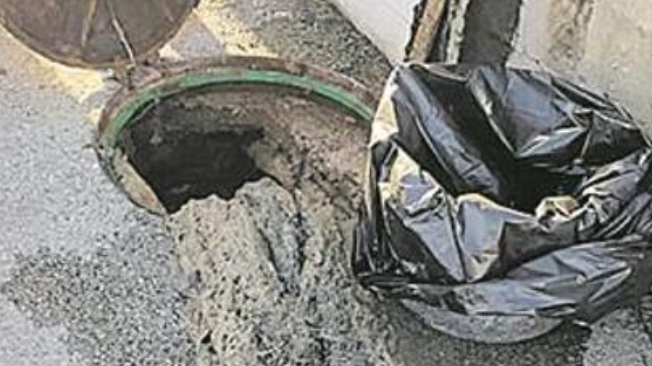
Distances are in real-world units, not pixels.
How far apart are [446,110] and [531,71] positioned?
19 cm

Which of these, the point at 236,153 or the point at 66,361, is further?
the point at 236,153

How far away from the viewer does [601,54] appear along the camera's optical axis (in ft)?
8.41

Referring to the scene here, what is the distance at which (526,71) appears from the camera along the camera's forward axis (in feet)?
8.14

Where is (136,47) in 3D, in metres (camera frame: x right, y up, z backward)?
(-0.40, 0.28, -2.95)

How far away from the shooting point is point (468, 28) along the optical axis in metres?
2.84

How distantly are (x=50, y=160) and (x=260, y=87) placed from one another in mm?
483

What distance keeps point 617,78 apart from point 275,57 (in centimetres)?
83

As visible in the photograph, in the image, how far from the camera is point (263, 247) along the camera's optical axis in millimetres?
2557

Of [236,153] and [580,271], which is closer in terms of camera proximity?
[580,271]

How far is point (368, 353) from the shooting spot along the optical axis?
2.42 meters

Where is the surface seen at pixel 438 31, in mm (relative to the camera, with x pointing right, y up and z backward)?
(228, 308, -2871)

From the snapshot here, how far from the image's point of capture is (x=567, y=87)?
8.01ft

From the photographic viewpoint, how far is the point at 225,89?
296 cm

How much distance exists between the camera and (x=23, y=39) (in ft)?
9.30

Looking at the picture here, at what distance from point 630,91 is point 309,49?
0.86 meters

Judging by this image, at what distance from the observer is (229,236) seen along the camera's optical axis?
2.57 meters

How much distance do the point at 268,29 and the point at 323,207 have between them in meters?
0.60

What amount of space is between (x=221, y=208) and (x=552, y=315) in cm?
66

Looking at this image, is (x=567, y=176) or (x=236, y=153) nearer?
(x=567, y=176)

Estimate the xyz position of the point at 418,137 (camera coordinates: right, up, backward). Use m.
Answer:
(0.16, 0.08, -2.40)
